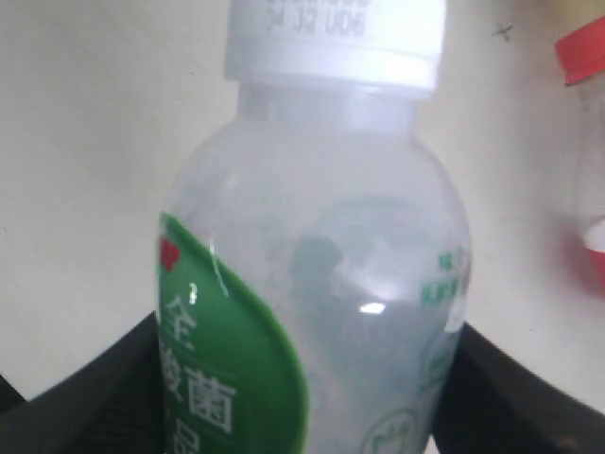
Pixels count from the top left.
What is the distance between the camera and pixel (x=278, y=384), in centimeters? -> 6.6 centimeters from the camera.
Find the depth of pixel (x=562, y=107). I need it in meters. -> Roughly 0.216 meters.
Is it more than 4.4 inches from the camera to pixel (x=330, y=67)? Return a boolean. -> false
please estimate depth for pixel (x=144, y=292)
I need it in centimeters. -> I'd estimate 25.4 centimeters.
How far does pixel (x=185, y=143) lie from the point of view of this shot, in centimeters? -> The camera is 23.9 centimeters from pixel (x=185, y=143).
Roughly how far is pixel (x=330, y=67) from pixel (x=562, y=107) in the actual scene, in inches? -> Just about 7.4 inches.
